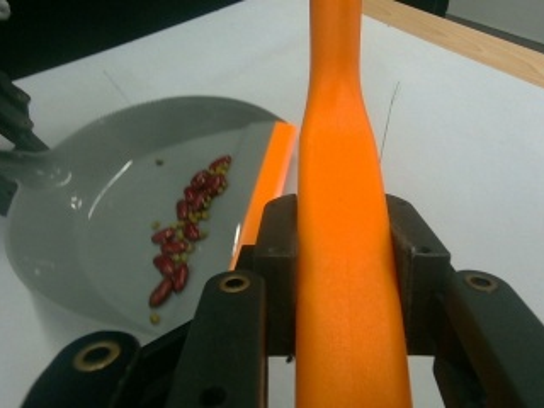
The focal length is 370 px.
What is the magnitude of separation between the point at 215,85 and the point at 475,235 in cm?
27.6

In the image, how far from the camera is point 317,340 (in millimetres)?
73

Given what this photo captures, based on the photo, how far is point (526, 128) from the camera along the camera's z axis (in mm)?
282

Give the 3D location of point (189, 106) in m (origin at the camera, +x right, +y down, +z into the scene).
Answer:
(-0.062, -0.075, 0.289)

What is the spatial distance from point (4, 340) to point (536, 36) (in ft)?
6.356

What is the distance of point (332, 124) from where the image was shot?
0.112 metres

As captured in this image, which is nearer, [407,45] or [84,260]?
[84,260]

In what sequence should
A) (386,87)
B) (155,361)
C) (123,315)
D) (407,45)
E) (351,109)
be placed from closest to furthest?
(155,361) → (351,109) → (123,315) → (386,87) → (407,45)

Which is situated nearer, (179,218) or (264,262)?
(264,262)

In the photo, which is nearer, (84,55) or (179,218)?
(179,218)

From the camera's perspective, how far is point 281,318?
7.9cm

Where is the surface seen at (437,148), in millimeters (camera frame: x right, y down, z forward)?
(130, -43, 280)

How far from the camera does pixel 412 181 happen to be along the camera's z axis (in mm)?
261

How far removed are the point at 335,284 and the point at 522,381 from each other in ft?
0.128

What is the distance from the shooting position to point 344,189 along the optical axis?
93 mm

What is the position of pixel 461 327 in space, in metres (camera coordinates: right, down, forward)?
(0.033, 0.022, 0.062)

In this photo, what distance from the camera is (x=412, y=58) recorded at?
0.368 metres

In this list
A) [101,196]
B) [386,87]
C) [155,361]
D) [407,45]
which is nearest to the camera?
[155,361]

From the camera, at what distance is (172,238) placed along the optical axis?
0.804 ft

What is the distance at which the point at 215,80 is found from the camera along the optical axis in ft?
1.252

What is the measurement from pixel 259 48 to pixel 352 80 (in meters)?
0.325

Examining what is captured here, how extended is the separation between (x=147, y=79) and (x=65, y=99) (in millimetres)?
82

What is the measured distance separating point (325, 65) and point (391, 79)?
0.260m
